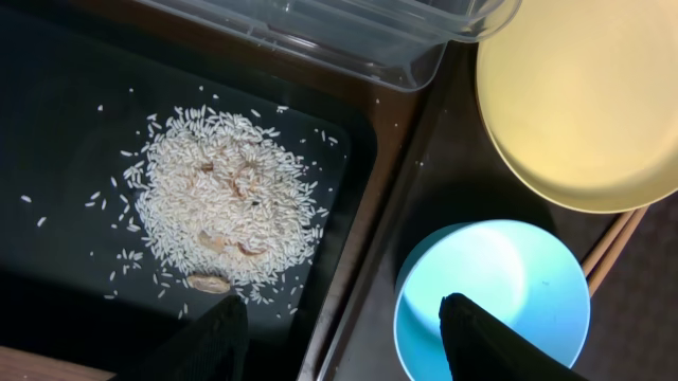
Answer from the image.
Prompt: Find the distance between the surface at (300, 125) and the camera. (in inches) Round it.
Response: 9

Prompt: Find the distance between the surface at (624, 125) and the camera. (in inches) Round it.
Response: 9

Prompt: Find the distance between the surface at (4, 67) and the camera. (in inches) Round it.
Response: 8

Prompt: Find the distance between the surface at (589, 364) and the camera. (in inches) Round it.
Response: 10

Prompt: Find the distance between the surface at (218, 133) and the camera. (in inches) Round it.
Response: 9

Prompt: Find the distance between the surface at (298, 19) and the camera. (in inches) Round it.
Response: 8

